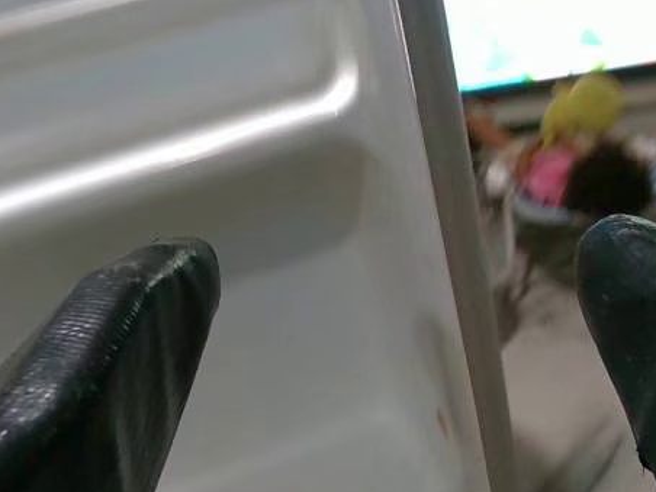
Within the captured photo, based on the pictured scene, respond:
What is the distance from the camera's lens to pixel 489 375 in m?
0.341

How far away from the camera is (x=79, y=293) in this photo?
72 millimetres

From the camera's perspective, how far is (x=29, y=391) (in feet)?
0.214

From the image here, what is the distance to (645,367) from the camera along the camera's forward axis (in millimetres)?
80

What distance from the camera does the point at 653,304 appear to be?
0.077m

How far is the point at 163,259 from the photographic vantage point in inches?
3.59

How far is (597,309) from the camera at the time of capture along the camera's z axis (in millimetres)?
94
